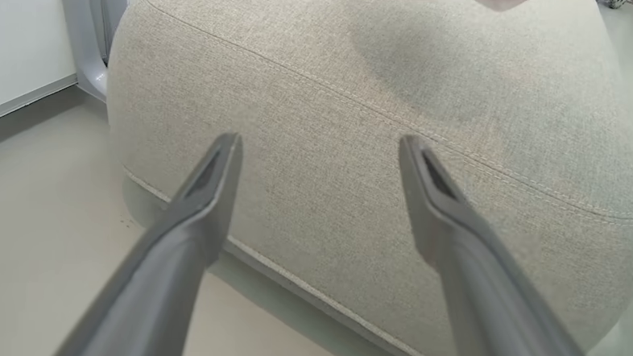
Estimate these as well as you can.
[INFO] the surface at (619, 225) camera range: 27.8 centimeters
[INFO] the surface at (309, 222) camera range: 35.0 centimeters
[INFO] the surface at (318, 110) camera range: 31.1 centimeters
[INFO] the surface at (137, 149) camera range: 41.8 centimeters
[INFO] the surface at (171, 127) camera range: 37.1 centimeters
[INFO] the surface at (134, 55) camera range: 36.1 centimeters
